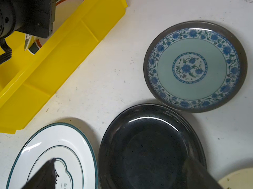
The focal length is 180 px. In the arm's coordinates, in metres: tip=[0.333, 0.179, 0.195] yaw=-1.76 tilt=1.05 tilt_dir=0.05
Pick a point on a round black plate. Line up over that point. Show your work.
Round black plate: at (143, 157)
Where the gripper would land: (172, 176)
Gap right in the picture ≈ -0.041 m
Gap up in the picture ≈ 0.023 m
Picture right, in the arm's axes = (cos(yaw), sin(yaw)) = (cos(-1.76), sin(-1.76)) = (-0.188, -0.982)
Picture up, in the arm's axes = (-sin(yaw), cos(yaw)) = (0.982, -0.188)
Move = gap right × picture right + gap up × picture up = -0.041 × (-0.188, -0.982) + 0.023 × (0.982, -0.188) = (0.030, 0.036) m
Goal = tip + move = (0.333, 0.179) + (0.030, 0.036) = (0.363, 0.215) m
Distance to move = √(0.030² + 0.036²) = 0.047 m
Lined up already (within 0.02 m)? 0.047 ≥ 0.02, so no
